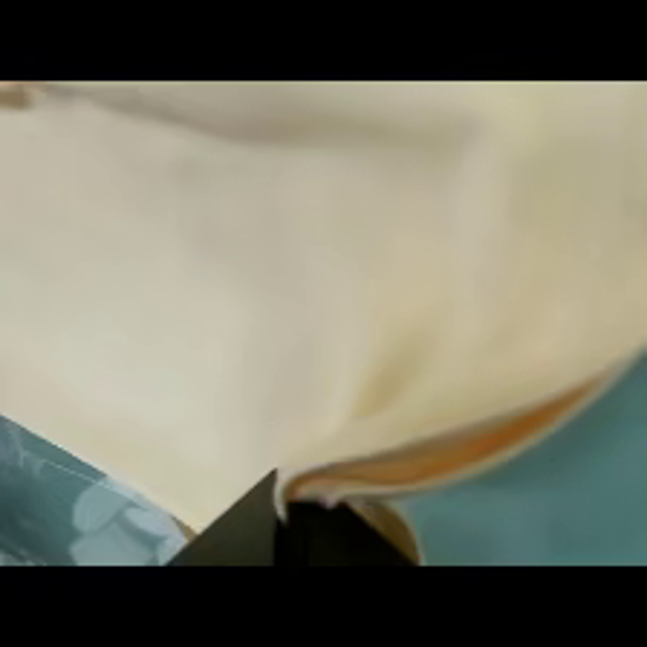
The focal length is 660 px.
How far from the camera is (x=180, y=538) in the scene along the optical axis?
34.3 cm

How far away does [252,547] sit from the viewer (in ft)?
0.458

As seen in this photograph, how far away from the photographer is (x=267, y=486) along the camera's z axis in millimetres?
181

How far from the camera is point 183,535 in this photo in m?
0.340

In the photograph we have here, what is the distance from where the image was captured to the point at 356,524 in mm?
152

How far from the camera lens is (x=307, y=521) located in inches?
6.32

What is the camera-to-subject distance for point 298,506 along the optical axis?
171mm
